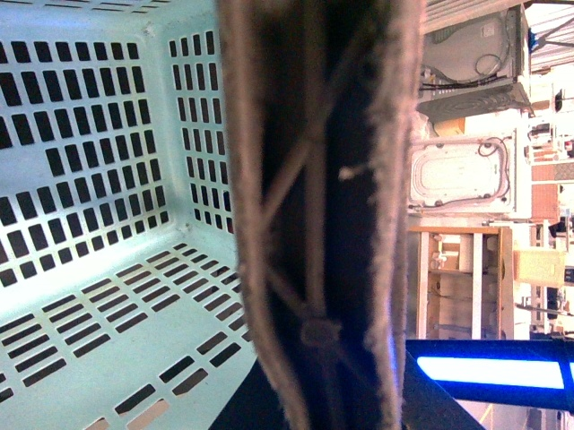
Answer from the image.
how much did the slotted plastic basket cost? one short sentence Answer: I can't tell its price from the photo.
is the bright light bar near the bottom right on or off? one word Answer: On
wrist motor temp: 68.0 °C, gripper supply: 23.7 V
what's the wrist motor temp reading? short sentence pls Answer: The wrist motor temp reads 68.0 °C.
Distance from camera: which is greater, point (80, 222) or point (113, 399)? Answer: point (80, 222)
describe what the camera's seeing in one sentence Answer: A pale slotted plastic basket fills the left side, a blurry dark object with brownish edges blocks the middle, and a cluttered workspace with a glowing light bar is on the right.
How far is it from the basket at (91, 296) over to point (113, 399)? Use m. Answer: 0.110
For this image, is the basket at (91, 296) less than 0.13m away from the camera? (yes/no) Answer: No
